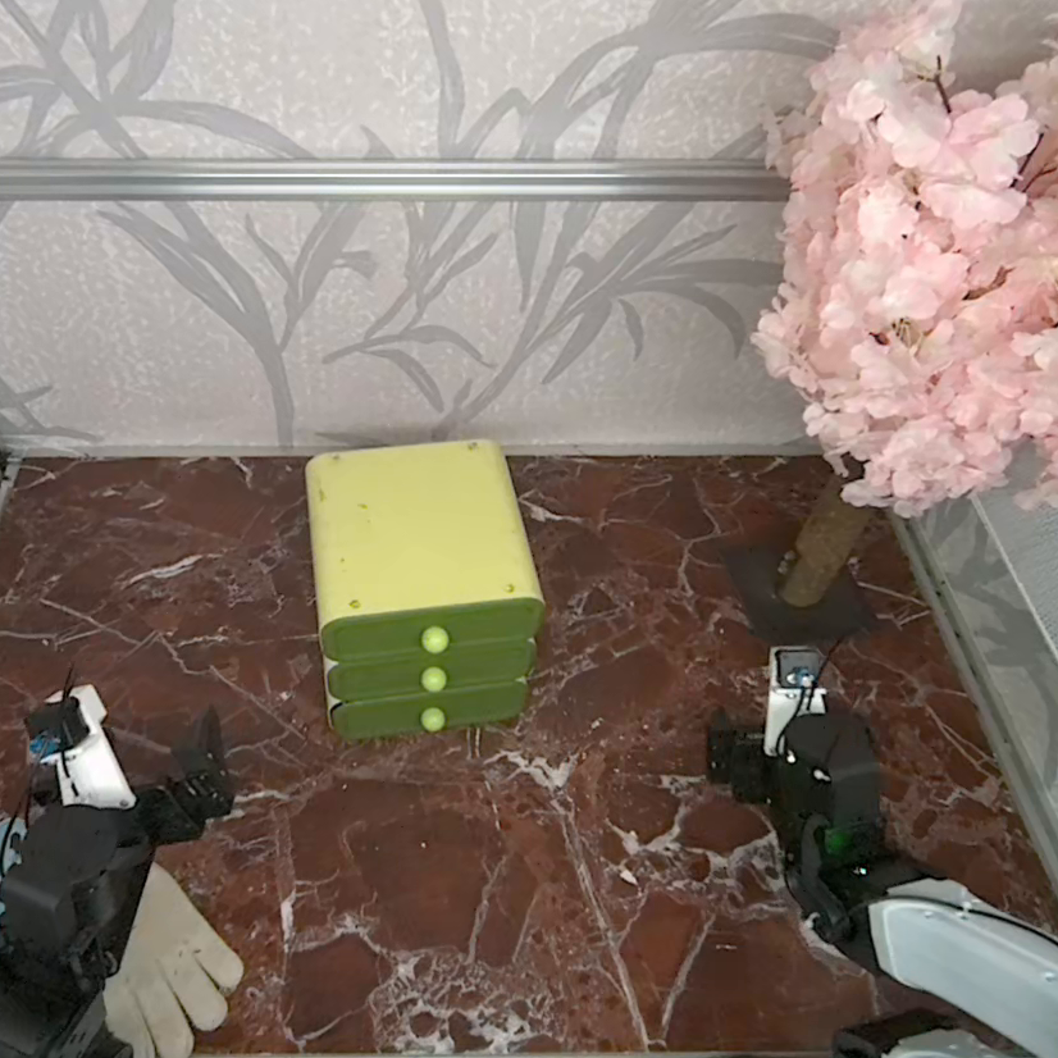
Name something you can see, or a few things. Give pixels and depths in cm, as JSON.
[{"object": "pink cherry blossom tree", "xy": [1008, 268], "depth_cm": 68.0}]
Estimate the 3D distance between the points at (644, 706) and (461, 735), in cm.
20.1
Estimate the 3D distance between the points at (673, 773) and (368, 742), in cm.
30.9
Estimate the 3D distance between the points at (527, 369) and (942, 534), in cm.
55.8
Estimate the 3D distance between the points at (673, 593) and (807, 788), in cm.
42.0
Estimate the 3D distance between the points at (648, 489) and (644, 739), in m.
0.353
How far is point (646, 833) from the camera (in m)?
0.912
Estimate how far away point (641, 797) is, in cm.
93.5
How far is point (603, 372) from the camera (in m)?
1.185
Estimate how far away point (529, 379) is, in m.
1.192
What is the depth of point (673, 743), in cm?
97.4
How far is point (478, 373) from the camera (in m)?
1.186
